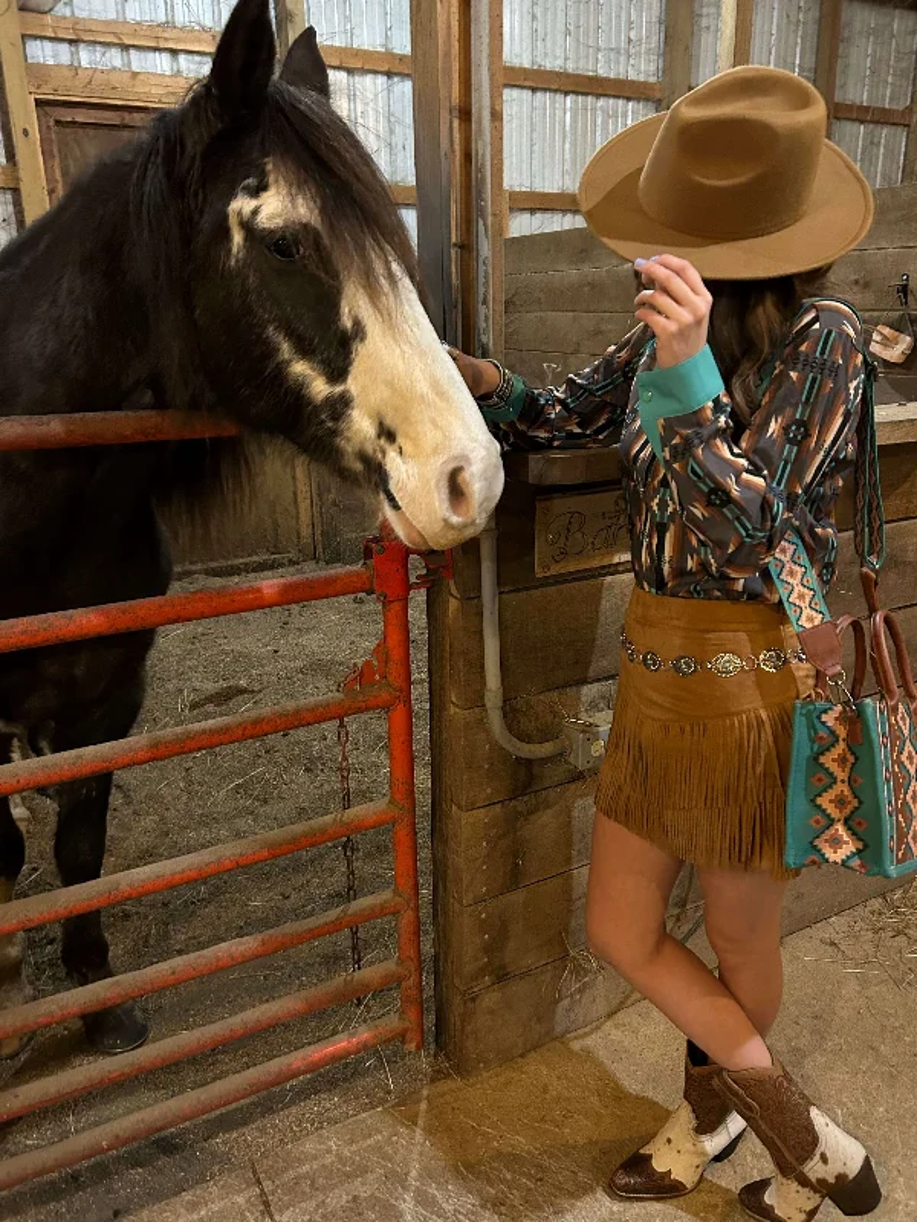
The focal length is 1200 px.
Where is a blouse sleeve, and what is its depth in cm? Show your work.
Location: (772, 442)
Edge pixels: (699, 536), (858, 320)
Size in the image = sqrt((858 - 699)^2 + (536 - 320)^2) = 268 px
Actual size: about 33.3 cm
Distance = focal length * actual size / size in the image = 1200 * 33.3 / 268 = 149.1 cm
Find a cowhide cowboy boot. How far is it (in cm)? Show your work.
Location: (683, 1140)
Edge pixels: (641, 1199), (719, 1066)
Size in the image = sqrt((719 - 641)^2 + (1199 - 1066)^2) = 154 px
Actual size: about 26.1 cm
Distance = focal length * actual size / size in the image = 1200 * 26.1 / 154 = 203.4 cm
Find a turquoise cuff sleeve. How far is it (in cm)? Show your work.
Location: (677, 391)
Edge pixels: (641, 422), (714, 359)
Size in the image = sqrt((714 - 641)^2 + (422 - 359)^2) = 96 px
Actual size: about 11.5 cm
Distance = focal length * actual size / size in the image = 1200 * 11.5 / 96 = 143.8 cm
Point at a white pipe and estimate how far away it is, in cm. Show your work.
Location: (495, 659)
Edge pixels: (489, 521), (520, 756)
Size in the image = sqrt((520 - 489)^2 + (756 - 521)^2) = 237 px
Actual size: about 41.6 cm
Distance = focal length * actual size / size in the image = 1200 * 41.6 / 237 = 210.6 cm
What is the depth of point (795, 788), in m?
1.63
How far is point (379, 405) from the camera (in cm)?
169.1
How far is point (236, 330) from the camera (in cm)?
175.6
